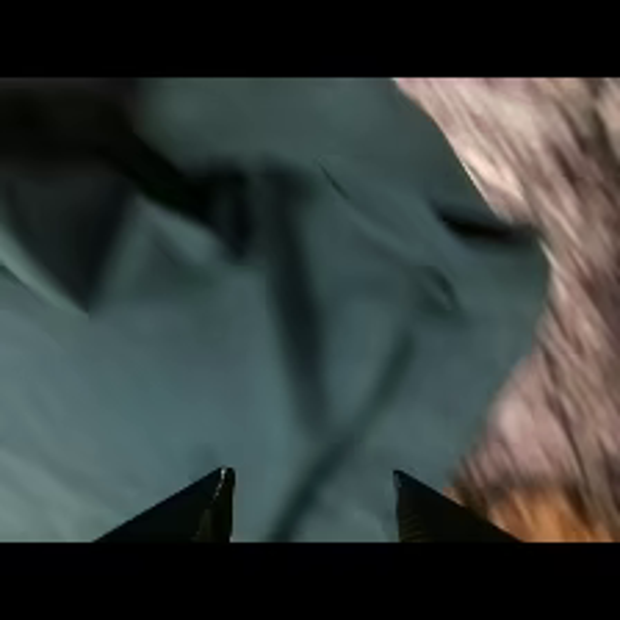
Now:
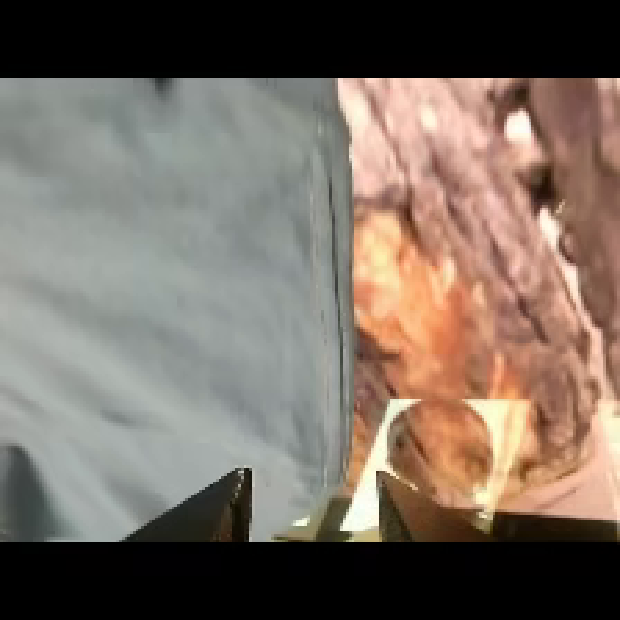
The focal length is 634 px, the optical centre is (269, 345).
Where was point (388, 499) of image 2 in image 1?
on the gripper
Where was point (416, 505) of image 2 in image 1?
on the gripper
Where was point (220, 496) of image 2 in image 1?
on the gripper
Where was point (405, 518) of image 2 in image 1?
on the gripper
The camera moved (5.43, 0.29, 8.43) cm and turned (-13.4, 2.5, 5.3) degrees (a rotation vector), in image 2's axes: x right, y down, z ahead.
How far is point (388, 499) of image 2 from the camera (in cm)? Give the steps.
Same point in image 1: it moves with the camera, so can't triangulate
Depth by eye ≈ 17.3 cm
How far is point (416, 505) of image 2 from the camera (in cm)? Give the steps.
Same point in image 1: it moves with the camera, so can't triangulate
Depth by eye ≈ 16.3 cm
